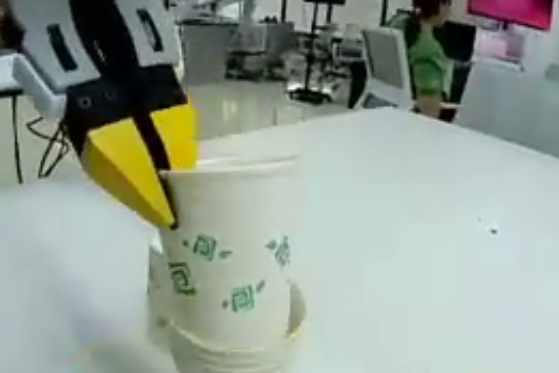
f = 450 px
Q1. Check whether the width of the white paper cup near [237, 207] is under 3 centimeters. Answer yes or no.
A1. No.

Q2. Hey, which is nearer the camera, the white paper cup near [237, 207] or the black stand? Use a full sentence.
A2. Measured from the camera, the closer of the white paper cup near [237, 207] and the black stand is the white paper cup.

